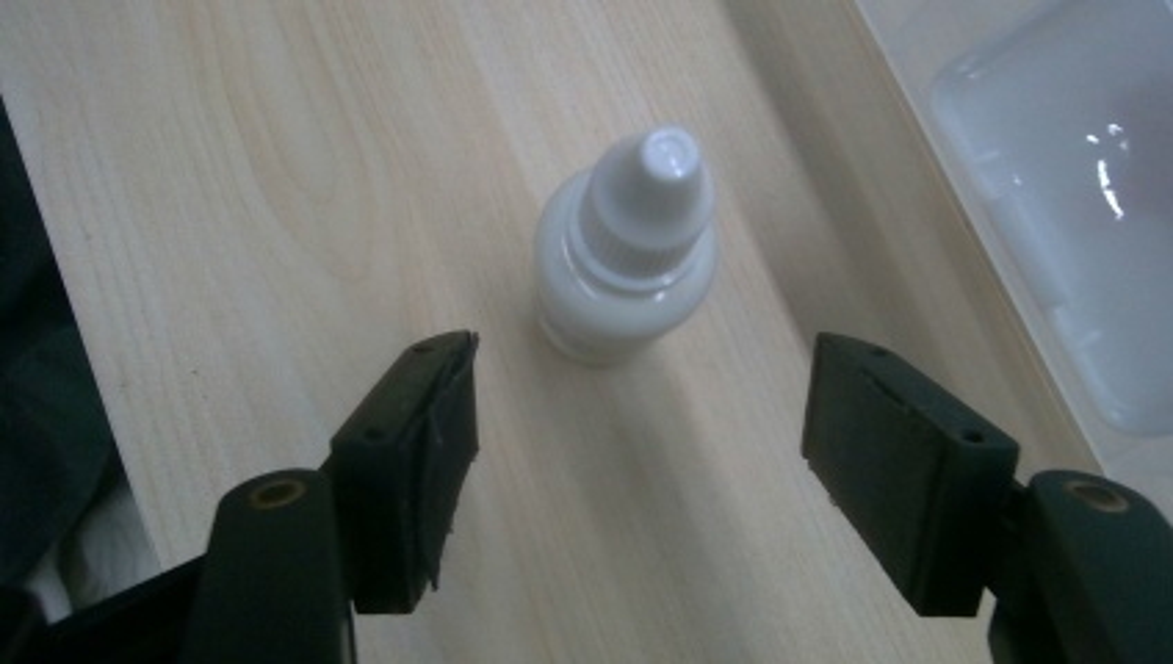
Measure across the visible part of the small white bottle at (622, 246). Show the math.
Actual size ≈ 2.9 cm
Edge pixels: (534, 251), (714, 241)
Size in pixels = √((714 − 534)² + (251 − 241)²) = 180 px
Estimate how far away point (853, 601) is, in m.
0.144
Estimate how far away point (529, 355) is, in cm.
14.6
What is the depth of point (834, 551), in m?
0.145
